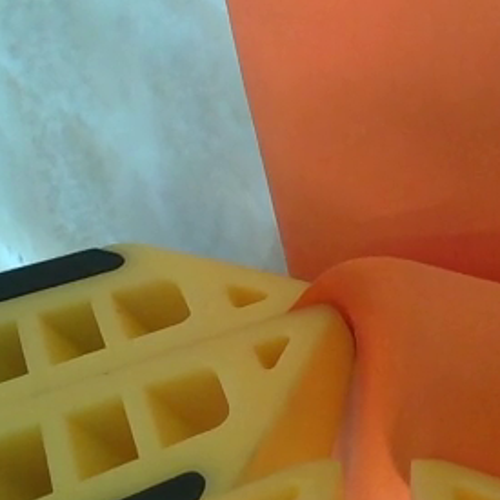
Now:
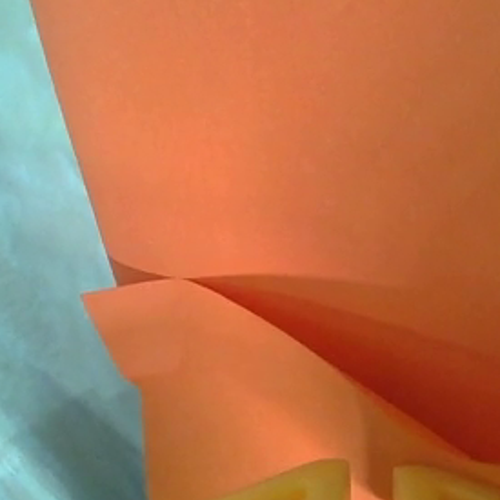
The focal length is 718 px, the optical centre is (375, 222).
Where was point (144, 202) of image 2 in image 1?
[302, 137]
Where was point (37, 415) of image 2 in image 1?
hidden
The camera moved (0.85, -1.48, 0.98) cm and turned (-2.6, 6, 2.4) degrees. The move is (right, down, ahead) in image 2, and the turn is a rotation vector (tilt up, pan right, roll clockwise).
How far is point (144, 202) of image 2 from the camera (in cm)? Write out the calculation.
In image 1: (302, 137)
Lens distortion: small
Corrected for the turn = (302, 137) rotated by (2.6, -6, -2.4) degrees = (220, 107)
Shift in y = 107 - 202 = -95 px
Pixels from centre = 107 - 222 = -115 px
Depth = (focal length · move down - pixels from centre · move ahead) / shift = (718 · (-1.48) - (-115) · 0.98) / (-95) = (-1062.64 - (-112.7)) / (-95) = -949.94 / (-95) = 10.0 cm
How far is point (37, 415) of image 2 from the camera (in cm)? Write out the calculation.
In image 1: hidden, so can't triangulate
Depth ≈ 17.1 cm
